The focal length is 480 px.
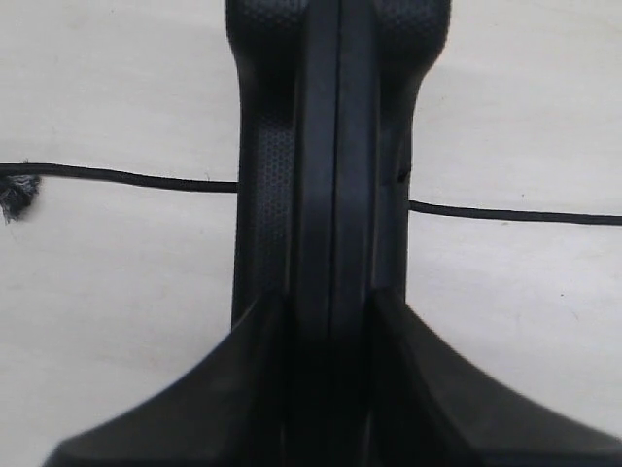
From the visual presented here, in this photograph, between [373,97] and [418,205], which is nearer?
[373,97]

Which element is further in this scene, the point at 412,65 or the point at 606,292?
the point at 606,292

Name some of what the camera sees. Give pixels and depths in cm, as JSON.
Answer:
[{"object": "case", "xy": [330, 146], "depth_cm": 11.3}]

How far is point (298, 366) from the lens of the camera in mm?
109

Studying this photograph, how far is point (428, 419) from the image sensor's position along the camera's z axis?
0.065m

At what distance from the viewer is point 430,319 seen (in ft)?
1.080

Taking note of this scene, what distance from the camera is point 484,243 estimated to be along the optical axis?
0.332 meters

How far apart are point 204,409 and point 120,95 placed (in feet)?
1.062

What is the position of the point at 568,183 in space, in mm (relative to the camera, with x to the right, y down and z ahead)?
(177, -21, 332)

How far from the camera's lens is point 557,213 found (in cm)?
33.1

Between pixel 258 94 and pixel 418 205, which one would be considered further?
pixel 418 205

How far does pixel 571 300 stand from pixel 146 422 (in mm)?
333

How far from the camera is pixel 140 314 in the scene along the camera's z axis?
334 millimetres

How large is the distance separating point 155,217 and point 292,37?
243 mm

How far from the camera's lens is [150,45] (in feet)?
1.135

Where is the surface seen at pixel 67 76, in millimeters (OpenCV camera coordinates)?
(-174, -99, 346)

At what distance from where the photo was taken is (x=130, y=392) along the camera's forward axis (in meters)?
0.331

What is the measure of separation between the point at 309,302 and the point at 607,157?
30.9 centimetres
